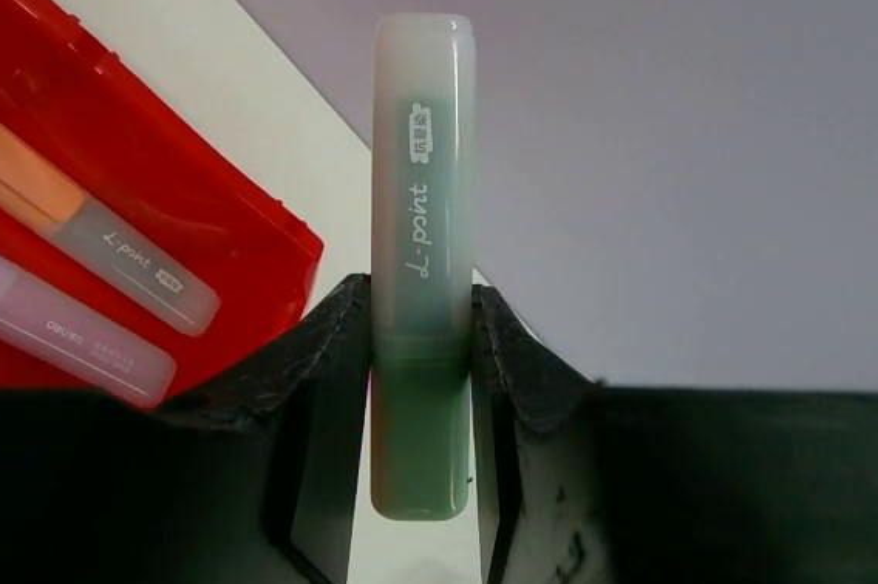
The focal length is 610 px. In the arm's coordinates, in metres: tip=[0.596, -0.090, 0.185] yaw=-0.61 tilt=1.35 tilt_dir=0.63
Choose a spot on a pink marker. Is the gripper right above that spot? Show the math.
Pink marker: pixel (51, 317)
Spot straight below the gripper: (112, 332)
Error right in the image ≈ -0.022 m
Error up in the image ≈ 0.003 m
Image right, in the arm's axes = (cos(yaw), sin(yaw)) = (cos(-0.61), sin(-0.61)) = (0.820, -0.573)
Image up, in the arm's axes = (-sin(yaw), cos(yaw)) = (0.573, 0.820)
Move = error right × image right + error up × image up = -0.022 × (0.820, -0.573) + 0.003 × (0.573, 0.820) = (-0.016, 0.015) m
Target = tip + move = (0.596, -0.090) + (-0.016, 0.015) = (0.580, -0.075) m
Distance to move = √((-0.016)² + 0.015²) = 0.022 m
Lined up (within 0.02 m)? 0.022 ≥ 0.02, so no
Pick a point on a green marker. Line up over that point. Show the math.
Green marker: pixel (422, 271)
Spot straight below the gripper: (112, 332)
Error right in the image ≈ -0.016 m (measured parallel to the ground, though from here the point appears right of the landing spot)
Error up in the image ≈ 0.001 m
Image right, in the arm's axes = (cos(yaw), sin(yaw)) = (cos(-0.61), sin(-0.61)) = (0.820, -0.573)
Image up, in the arm's axes = (-sin(yaw), cos(yaw)) = (0.573, 0.820)
Move = error right × image right + error up × image up = -0.016 × (0.820, -0.573) + 0.001 × (0.573, 0.820) = (-0.013, 0.010) m
Target = tip + move = (0.596, -0.090) + (-0.013, 0.010) = (0.583, -0.080) m
Distance to move = √((-0.013)² + 0.010²) = 0.016 m
Lined up already (within 0.02 m)? 0.016 < 0.02, so yes
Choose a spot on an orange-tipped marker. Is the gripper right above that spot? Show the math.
Orange-tipped marker: pixel (82, 227)
Spot straight below the gripper: (112, 332)
Error right in the image ≈ -0.017 m
Error up in the image ≈ 0.037 m
Image right, in the arm's axes = (cos(yaw), sin(yaw)) = (cos(-0.61), sin(-0.61)) = (0.820, -0.573)
Image up, in the arm's axes = (-sin(yaw), cos(yaw)) = (0.573, 0.820)
Move = error right × image right + error up × image up = -0.017 × (0.820, -0.573) + 0.037 × (0.573, 0.820) = (0.007, 0.040) m
Target = tip + move = (0.596, -0.090) + (0.007, 0.040) = (0.603, -0.050) m
Distance to move = √(0.007² + 0.040²) = 0.041 m
Lined up (within 0.02 m)? 0.041 ≥ 0.02, so no
